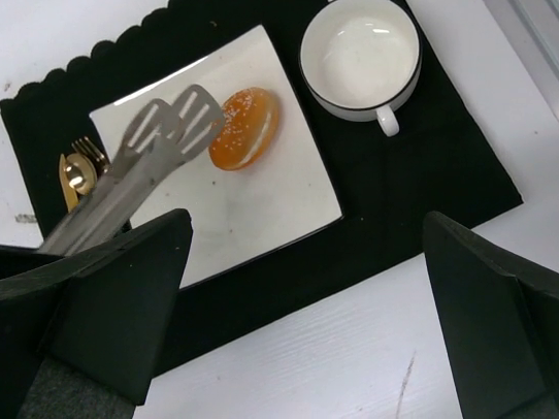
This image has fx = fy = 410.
How far does the hand have to reach forward to get level with the orange bun? Roughly is fine.
Answer: 197 millimeters
Does reaching the white square plate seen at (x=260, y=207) mean moving the hand left or right?
Answer: left
The orange bun — left of the gripper or not? Yes or no?
Answer: yes
